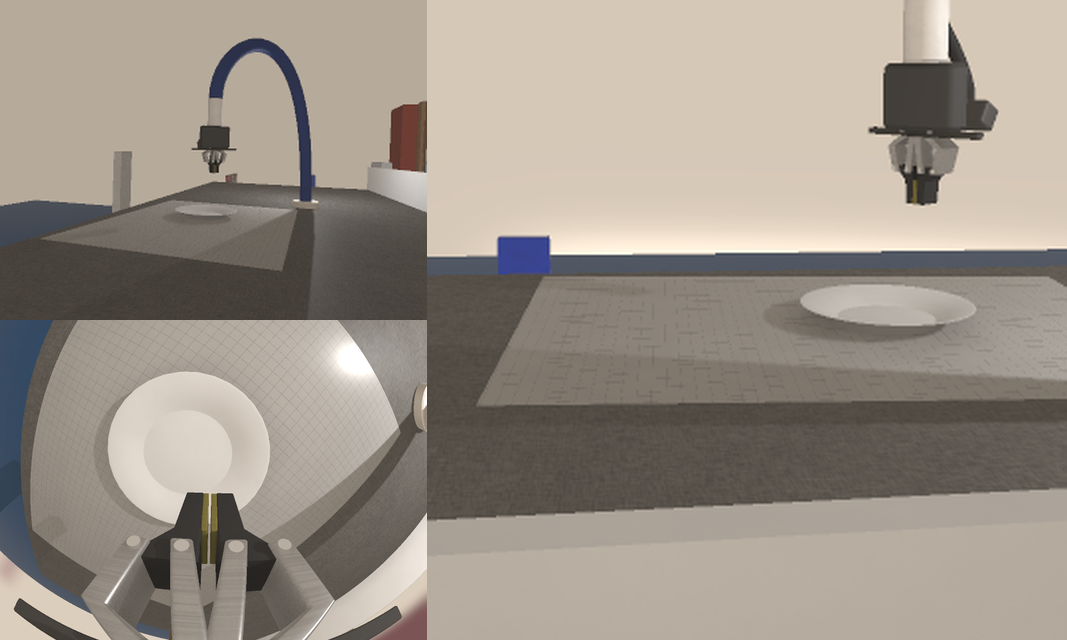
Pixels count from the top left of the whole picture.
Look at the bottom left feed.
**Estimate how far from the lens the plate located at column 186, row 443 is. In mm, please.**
188 millimetres

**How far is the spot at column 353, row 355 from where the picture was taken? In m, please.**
0.139 metres

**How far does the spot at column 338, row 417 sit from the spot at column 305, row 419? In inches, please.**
1.9 inches

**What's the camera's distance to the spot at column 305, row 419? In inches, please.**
7.1 inches

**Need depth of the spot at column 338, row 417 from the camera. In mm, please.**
177 millimetres

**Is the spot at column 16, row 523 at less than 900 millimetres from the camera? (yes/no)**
No

